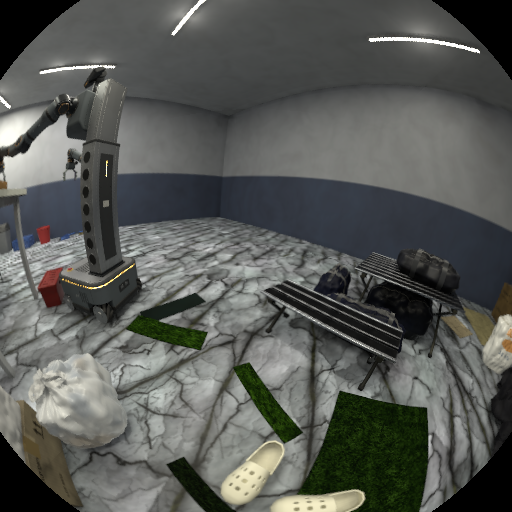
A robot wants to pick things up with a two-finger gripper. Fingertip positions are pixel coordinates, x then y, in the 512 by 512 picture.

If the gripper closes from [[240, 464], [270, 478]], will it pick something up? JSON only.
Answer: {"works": true}

